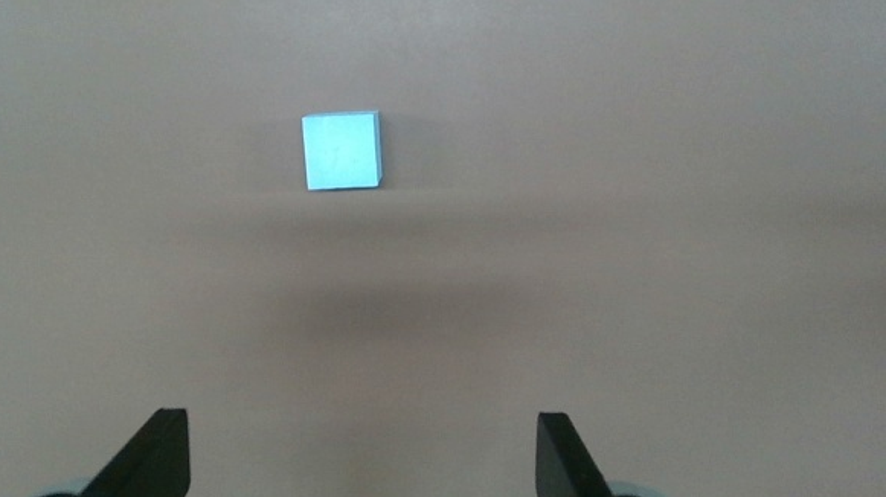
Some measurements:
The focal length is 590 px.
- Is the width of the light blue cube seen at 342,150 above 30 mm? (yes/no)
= Yes
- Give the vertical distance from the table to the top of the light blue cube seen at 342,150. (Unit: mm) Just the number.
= 54
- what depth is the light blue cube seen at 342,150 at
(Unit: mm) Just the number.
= 495
